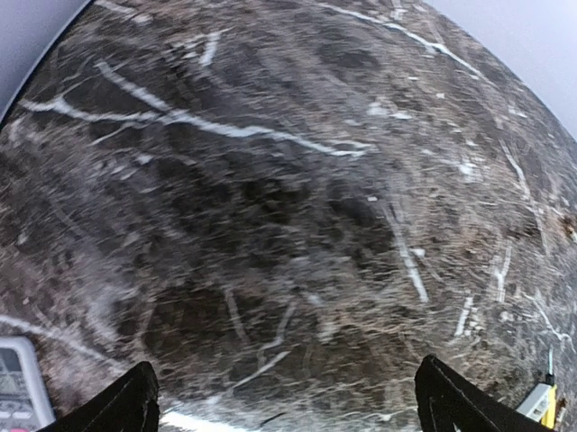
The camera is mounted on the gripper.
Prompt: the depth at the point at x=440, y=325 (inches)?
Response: 9.0 in.

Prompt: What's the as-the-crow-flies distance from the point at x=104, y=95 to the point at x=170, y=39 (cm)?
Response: 7.3 cm.

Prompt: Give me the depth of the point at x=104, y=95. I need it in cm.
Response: 19.3 cm.

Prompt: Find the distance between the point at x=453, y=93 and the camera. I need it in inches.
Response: 11.4 in.

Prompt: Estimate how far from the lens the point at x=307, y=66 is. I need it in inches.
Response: 9.5 in.

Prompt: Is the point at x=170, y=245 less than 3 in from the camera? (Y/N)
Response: N.

